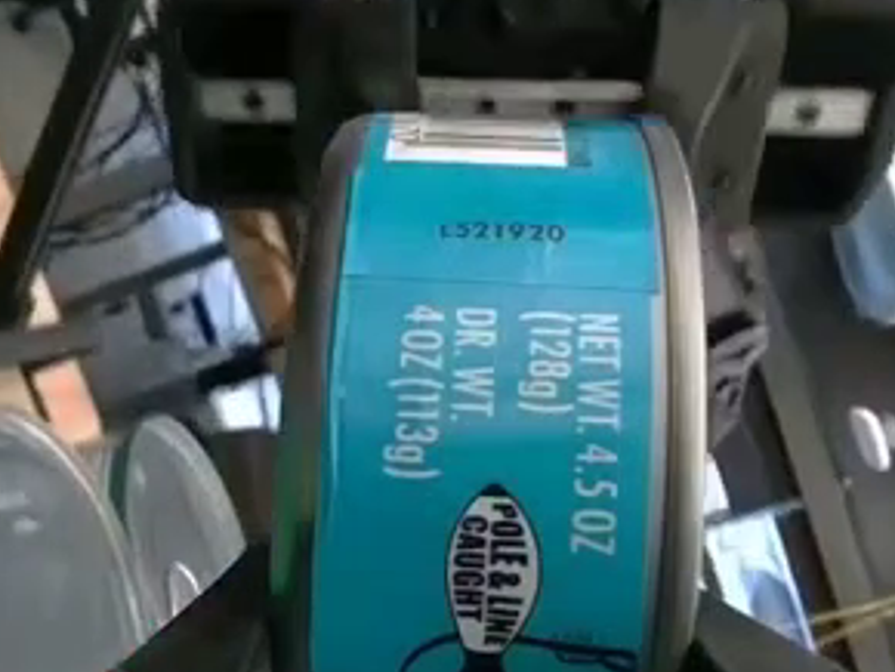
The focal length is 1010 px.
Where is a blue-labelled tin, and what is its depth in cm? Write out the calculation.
Pixel: (498, 356)
Opposite edges: (282, 476), (698, 498)
Apparent size = sqrt((698 - 282)^2 + (498 - 476)^2) = 417 px
Real size ≈ 3.4 cm
Depth = focal length * real size / apparent size = 1010 * 3.4 / 417 = 8.2 cm
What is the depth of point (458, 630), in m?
0.083
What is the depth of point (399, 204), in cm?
8.8
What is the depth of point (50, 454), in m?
0.225
